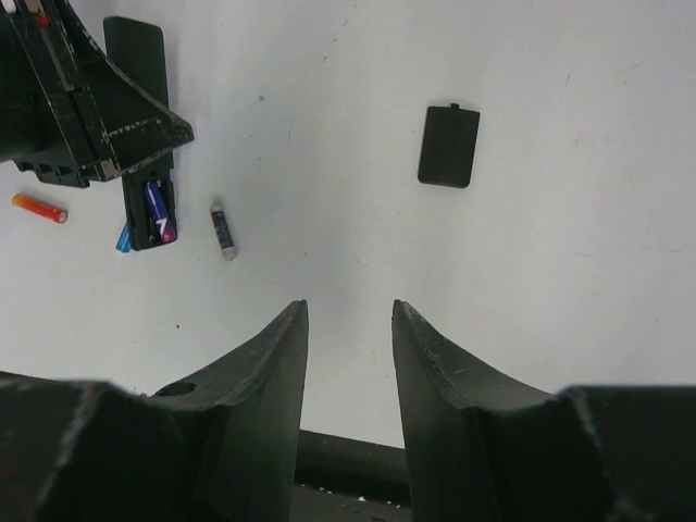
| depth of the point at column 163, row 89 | 0.295 m. |
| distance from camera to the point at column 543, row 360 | 0.309 m. |
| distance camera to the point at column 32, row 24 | 0.194 m. |
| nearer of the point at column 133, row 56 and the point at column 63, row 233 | The point at column 133, row 56. |
